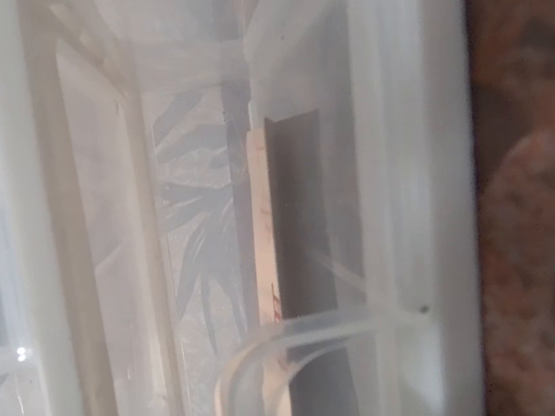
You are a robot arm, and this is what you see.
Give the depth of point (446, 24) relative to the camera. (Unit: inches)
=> 3.1 inches
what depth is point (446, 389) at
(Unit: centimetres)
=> 8.3 centimetres
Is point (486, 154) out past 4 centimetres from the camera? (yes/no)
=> yes
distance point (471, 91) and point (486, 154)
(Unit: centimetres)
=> 1.0 centimetres
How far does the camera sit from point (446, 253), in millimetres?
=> 82 millimetres
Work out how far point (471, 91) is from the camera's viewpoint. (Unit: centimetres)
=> 7.9 centimetres
